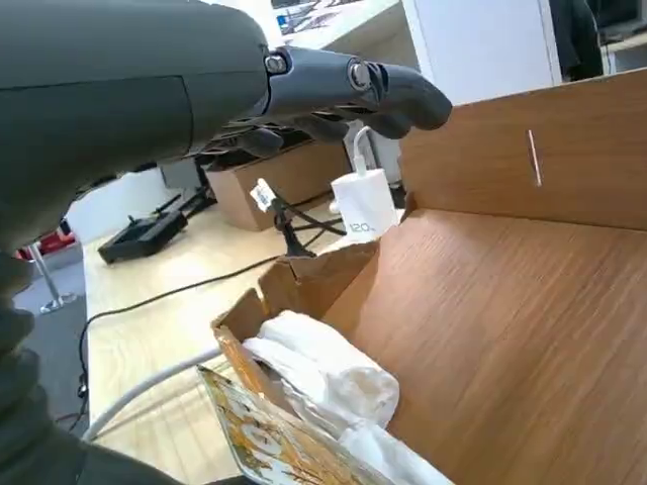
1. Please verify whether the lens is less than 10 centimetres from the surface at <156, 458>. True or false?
false
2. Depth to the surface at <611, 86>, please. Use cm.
Roughly 13.4 centimetres from the viewpoint.
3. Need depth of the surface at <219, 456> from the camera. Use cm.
Roughly 22.6 centimetres.
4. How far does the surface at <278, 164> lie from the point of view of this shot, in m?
Roughly 0.709 metres.
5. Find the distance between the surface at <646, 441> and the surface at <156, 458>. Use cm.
Around 22.8 centimetres.
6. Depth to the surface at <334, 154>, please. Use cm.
Somewhere near 76.6 centimetres.
